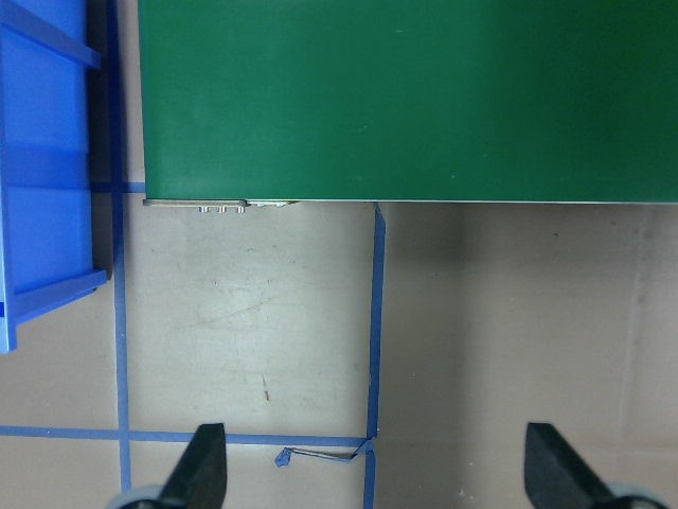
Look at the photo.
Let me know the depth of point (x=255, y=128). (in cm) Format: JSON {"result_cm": 36.9}
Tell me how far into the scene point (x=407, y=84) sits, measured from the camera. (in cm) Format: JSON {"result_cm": 36.3}
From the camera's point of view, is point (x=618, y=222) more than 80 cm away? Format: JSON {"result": false}
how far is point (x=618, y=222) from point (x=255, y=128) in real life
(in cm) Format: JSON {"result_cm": 33.1}
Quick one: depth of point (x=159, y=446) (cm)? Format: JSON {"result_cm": 47.8}
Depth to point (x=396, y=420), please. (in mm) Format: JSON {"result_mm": 473}
